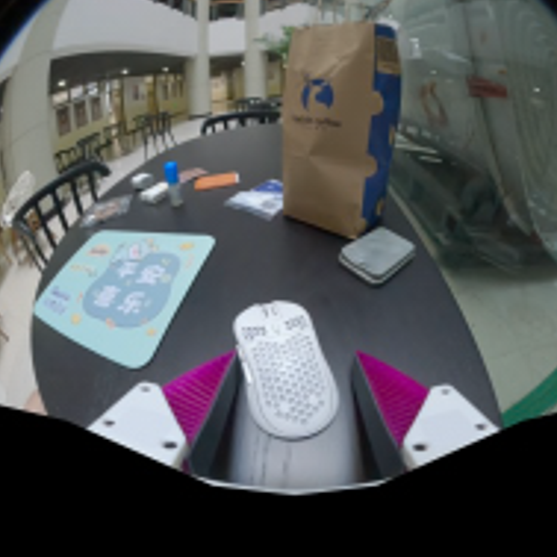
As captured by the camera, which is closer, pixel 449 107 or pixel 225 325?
pixel 225 325

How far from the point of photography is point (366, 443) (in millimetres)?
148

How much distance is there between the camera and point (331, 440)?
0.154m

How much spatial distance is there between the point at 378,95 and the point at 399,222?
0.214m

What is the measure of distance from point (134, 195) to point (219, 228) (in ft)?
1.010

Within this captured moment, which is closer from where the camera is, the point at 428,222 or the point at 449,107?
the point at 449,107

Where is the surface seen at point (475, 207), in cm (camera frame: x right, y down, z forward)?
(108.6, -37.4, 107.3)

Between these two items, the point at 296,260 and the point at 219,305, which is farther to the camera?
the point at 296,260

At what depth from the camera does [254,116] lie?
1511 mm

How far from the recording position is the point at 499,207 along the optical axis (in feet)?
3.194

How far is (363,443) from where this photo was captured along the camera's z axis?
149 millimetres

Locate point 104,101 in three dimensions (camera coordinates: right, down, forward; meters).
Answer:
(-4.219, -3.986, 3.779)

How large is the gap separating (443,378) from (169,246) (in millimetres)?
366

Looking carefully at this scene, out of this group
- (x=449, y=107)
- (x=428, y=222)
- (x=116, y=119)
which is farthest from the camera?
(x=116, y=119)

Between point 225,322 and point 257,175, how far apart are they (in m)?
0.402

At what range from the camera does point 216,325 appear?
24.0 cm

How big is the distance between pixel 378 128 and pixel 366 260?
0.508 feet

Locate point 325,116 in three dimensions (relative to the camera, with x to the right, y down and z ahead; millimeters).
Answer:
(52, -184, 249)

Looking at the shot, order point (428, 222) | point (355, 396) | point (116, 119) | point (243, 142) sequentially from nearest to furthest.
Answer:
point (355, 396), point (243, 142), point (428, 222), point (116, 119)

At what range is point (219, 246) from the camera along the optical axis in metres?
0.339

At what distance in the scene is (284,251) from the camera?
12.72 inches

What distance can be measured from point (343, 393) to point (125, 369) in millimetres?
193

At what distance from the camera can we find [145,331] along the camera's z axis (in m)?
0.232
